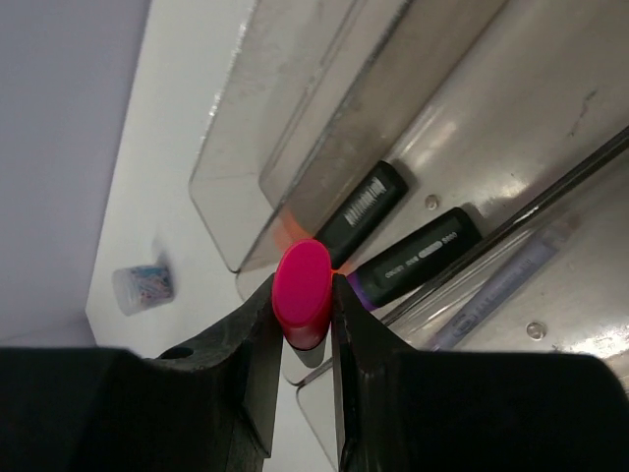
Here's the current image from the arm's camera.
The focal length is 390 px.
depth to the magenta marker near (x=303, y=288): 0.123 m.
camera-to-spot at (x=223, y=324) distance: 0.094 m.
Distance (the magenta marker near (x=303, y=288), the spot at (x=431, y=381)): 0.092 m.
